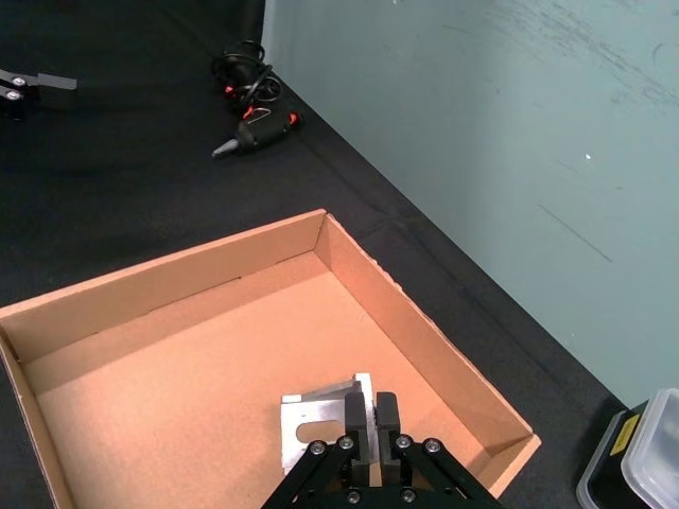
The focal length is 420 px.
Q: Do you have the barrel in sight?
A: Nope
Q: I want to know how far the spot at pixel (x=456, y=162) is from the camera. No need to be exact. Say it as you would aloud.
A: Sixty-eight centimetres
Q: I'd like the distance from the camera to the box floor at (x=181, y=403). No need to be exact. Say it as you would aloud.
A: Twenty-two centimetres
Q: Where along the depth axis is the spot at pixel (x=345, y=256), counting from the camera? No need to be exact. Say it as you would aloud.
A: Thirty centimetres
